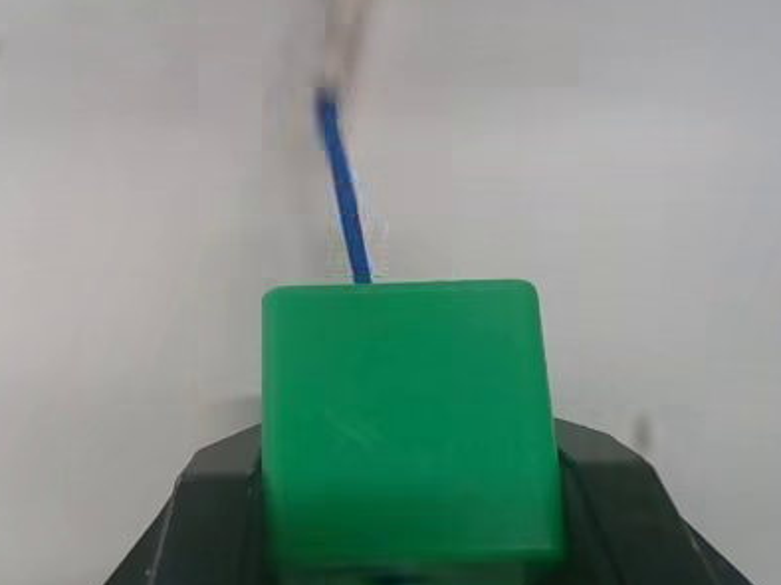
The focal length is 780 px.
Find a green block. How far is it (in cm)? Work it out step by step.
Location: (411, 457)
Edges: (263, 446), (553, 436)
Span in pixels = √((553 - 263)² + (446 - 436)²) = 290 px
True span ≈ 2.8 cm
Depth = focal length · true span / span in pixels = 780 · 2.8 / 290 = 7.5 cm
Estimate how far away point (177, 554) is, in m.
0.065
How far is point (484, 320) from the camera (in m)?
0.078
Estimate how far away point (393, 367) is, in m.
0.077
